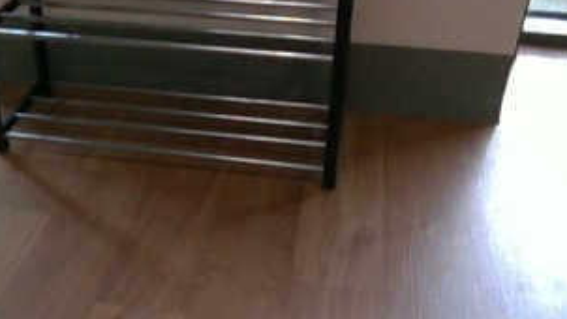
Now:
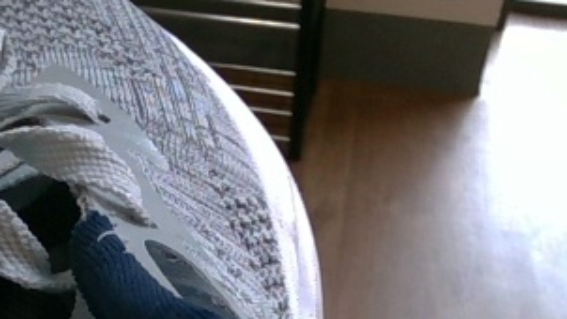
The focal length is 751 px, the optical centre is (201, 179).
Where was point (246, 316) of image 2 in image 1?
moved
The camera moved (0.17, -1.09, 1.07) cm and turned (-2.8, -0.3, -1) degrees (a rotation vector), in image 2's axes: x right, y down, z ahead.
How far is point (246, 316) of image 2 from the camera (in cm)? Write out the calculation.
In image 1: it moved, so can't triangulate
Depth by eye ≈ 9.2 cm
